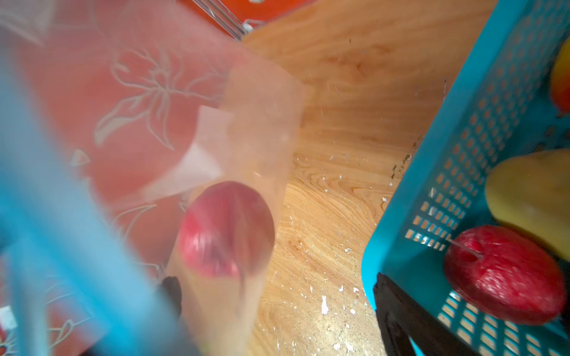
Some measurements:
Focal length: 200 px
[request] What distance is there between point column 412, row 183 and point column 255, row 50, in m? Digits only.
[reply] 0.544
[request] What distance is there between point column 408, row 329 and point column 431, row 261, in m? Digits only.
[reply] 0.129
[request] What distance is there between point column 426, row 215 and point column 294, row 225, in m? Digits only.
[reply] 0.201
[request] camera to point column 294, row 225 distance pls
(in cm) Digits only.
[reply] 32.3
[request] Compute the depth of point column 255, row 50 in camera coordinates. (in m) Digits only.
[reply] 0.548
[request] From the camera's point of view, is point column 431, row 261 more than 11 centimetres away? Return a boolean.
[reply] true
